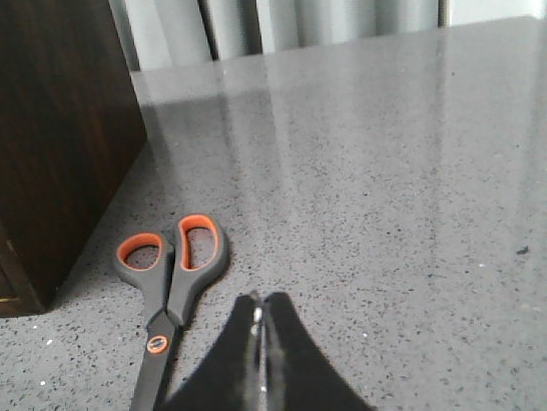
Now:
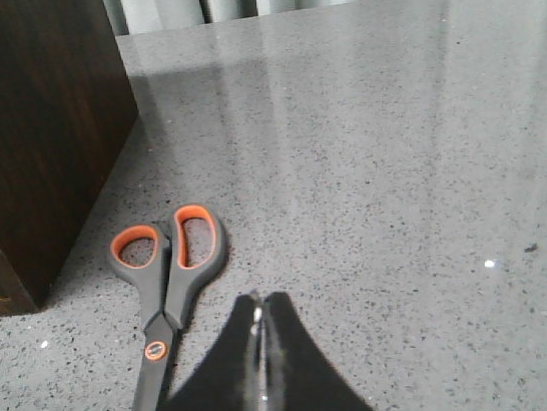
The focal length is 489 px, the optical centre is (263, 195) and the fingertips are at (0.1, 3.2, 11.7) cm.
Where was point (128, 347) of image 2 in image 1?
[131, 343]
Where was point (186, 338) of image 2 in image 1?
[187, 335]
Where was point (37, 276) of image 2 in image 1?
[45, 276]
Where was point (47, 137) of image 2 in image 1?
[61, 148]
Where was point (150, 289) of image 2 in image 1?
[154, 289]
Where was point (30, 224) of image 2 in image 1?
[41, 226]
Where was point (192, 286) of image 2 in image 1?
[194, 286]
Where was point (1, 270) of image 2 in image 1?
[12, 268]
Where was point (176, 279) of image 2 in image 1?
[179, 280]
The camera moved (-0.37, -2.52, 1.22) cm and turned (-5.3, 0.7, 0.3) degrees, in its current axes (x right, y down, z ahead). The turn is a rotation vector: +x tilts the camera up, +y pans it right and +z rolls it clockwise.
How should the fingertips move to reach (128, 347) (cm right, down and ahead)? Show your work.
In image 1: (131, 343)
Lens distortion: small
With the camera's turn undone = (131, 343) rotated by (5.3, -0.7, -0.3) degrees = (128, 296)
Parallax in y = 296 - 347 = -51 px
Pixels from centre = 296 - 195 = 101 px
Depth = (focal length * move down - pixels from centre * move ahead) / parallax = (489 * (-2.52) - 101 * 1.22) / (-51) = (-1232.28 - 123.22) / (-51) = -1355.5 / (-51) = 26.6 cm
Right of the camera = (x - centre x) * depth / focal length = (128 - 263) * 26.6 / 489 = -7.3 cm
Down from the camera = (y - centre y) * depth / focal length = (347 - 195) * 26.6 / 489 = 8.3 cm
From the fingertips = (right, down, depth) - fingertips = (-7.3, 8.3, 26.6) - (0.1, 3.2, 11.7) = (-7.4, 5.1, 14.9) cm
If I closed now, would that point be between the fingertips? no
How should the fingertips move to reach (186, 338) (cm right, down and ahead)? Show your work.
In image 1: (187, 335)
Lens distortion: small
With the camera's turn undone = (187, 335) rotated by (5.3, -0.7, -0.3) degrees = (183, 288)
Parallax in y = 288 - 338 = -50 px
Pixels from centre = 288 - 195 = 93 px
Depth = (focal length * move down - pixels from centre * move ahead) / parallax = (489 * (-2.52) - 93 * 1.22) / (-50) = (-1232.28 - 113.46) / (-50) = -1345.74 / (-50) = 26.9 cm
Right of the camera = (x - centre x) * depth / focal length = (186 - 263) * 26.9 / 489 = -4.2 cm
Down from the camera = (y - centre y) * depth / focal length = (338 - 195) * 26.9 / 489 = 7.9 cm
From the fingertips = (right, down, depth) - fingertips = (-4.2, 7.9, 26.9) - (0.1, 3.2, 11.7) = (-4.3, 4.7, 15.2) cm
If I closed now, would that point be between the fingertips? no
